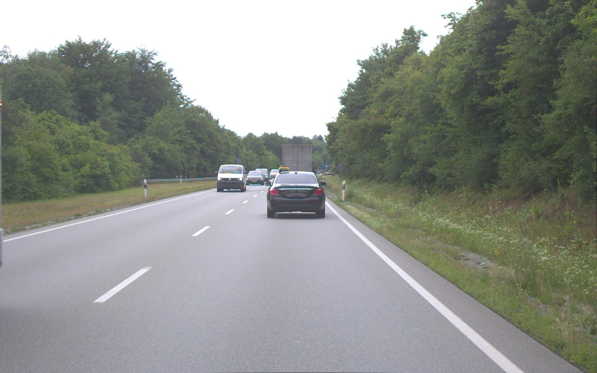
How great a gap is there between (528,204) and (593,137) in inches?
249

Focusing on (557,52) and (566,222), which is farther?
(557,52)

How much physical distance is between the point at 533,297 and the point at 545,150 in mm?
19517

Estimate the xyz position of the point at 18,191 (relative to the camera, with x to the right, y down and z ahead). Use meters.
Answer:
(-3.11, 0.09, 11.92)

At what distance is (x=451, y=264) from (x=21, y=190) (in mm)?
7398

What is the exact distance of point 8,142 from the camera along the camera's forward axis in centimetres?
1140

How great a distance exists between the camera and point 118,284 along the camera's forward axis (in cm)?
1398

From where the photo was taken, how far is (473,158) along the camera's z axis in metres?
37.8

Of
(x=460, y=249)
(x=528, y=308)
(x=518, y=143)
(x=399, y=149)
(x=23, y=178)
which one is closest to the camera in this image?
(x=528, y=308)

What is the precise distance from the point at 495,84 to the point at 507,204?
17.5ft

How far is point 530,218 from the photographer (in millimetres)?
27474

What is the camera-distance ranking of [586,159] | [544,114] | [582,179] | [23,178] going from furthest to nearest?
[544,114]
[582,179]
[586,159]
[23,178]

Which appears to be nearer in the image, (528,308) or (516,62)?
(528,308)

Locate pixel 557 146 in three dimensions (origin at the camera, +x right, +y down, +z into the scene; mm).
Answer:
(7397, -1018, 30182)

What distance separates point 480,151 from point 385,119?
103 feet

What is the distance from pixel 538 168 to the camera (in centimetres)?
2915

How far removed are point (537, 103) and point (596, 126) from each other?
663cm

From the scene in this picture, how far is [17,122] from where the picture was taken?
11890 millimetres

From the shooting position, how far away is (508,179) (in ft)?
119

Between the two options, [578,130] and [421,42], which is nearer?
[578,130]

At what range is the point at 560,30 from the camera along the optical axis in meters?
28.3

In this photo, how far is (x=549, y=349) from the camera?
29.9 ft

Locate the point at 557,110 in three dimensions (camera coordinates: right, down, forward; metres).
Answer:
(7.42, -2.04, 30.34)
